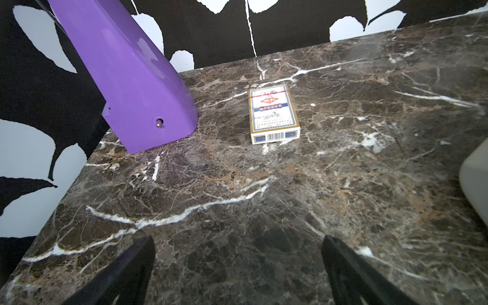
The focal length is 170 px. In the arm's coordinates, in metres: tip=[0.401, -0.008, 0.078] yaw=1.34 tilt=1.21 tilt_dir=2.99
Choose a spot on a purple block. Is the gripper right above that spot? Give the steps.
Purple block: pixel (126, 68)
Spot straight below the gripper: (254, 267)
Error right in the image ≈ -0.111 m
Error up in the image ≈ 0.151 m
Image right, in the arm's axes = (cos(yaw), sin(yaw)) = (cos(1.34), sin(1.34)) = (0.229, 0.973)
Image up, in the arm's axes = (-sin(yaw), cos(yaw)) = (-0.973, 0.229)
Move = error right × image right + error up × image up = -0.111 × (0.229, 0.973) + 0.151 × (-0.973, 0.229) = (-0.172, -0.073) m
Target = tip + move = (0.401, -0.008) + (-0.172, -0.073) = (0.229, -0.081) m
Length of the move = √((-0.172)² + (-0.073)²) = 0.187 m
Lined up (within 0.02 m)? 0.187 ≥ 0.02, so no
